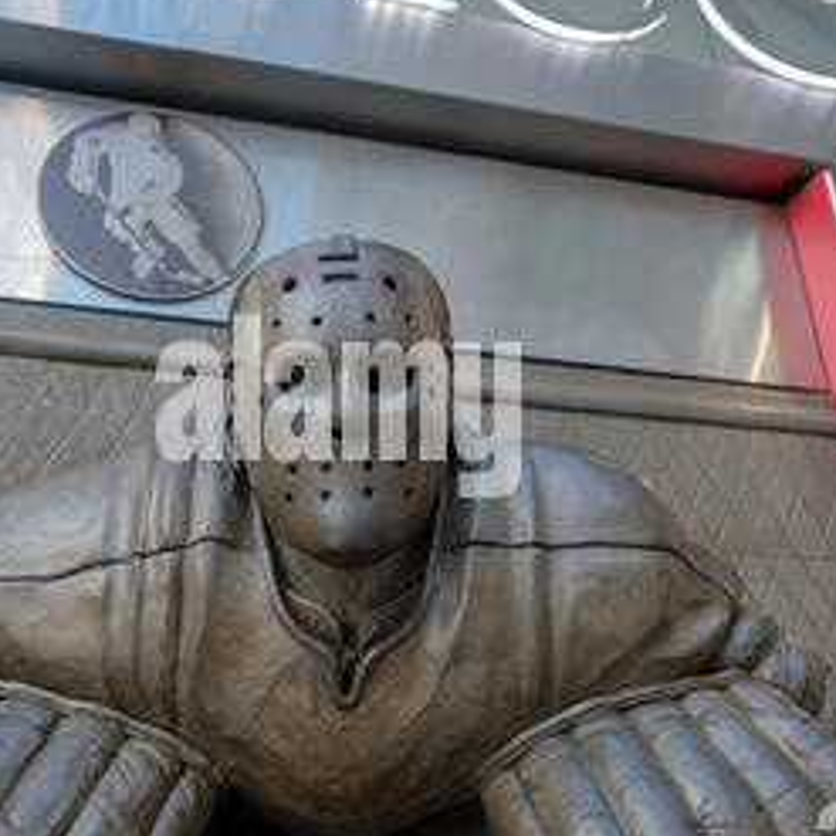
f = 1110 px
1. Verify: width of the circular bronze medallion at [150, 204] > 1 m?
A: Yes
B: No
B
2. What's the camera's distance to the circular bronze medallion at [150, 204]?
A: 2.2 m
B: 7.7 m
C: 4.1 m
A
